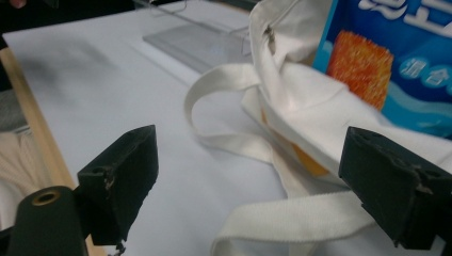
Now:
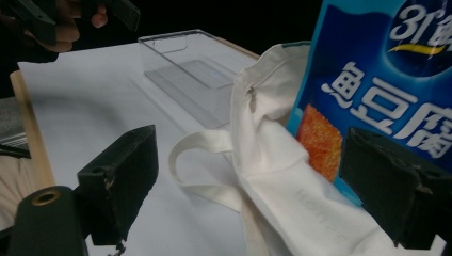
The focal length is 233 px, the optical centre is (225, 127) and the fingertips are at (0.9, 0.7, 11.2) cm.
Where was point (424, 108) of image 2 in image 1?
out of view
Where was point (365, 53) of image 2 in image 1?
out of view
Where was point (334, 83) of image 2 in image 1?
out of view
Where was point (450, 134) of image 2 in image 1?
out of view
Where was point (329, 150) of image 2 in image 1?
[374, 77]
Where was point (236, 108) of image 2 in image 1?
[255, 45]
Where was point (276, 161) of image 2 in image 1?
[309, 98]
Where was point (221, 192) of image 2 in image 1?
[246, 143]
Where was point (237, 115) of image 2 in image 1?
[257, 53]
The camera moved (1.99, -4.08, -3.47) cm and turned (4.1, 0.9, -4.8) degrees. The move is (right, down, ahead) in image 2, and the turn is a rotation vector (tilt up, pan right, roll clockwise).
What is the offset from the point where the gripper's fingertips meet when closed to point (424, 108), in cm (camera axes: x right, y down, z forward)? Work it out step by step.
Same point in image 1: out of view, so can't triangulate
Depth by eye ≈ 17.5 cm
Right of the camera ≈ 15.1 cm
Down from the camera ≈ -1.4 cm
From the fingertips = (right, down, depth) − fingertips = (15.1, -1.4, 17.5) − (0.9, 0.7, 11.2) = (14.2, -2.1, 6.3) cm
Would closing now pinch that exact spot? no
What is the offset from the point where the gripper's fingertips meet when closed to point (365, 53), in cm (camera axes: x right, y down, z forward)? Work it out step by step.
Same point in image 1: out of view, so can't triangulate
Depth by eye ≈ 20.0 cm
Right of the camera = (x − centre x) × depth / focal length = (365 − 225) × 20.0 / 233 = 12.0 cm
Down from the camera = (y − centre y) × depth / focal length = (53 − 127) × 20.0 / 233 = -6.4 cm
From the fingertips = (right, down, depth) − fingertips = (12.0, -6.4, 20.0) − (0.9, 0.7, 11.2) = (11.1, -7.1, 8.8) cm
Would closing now pinch that exact spot? no
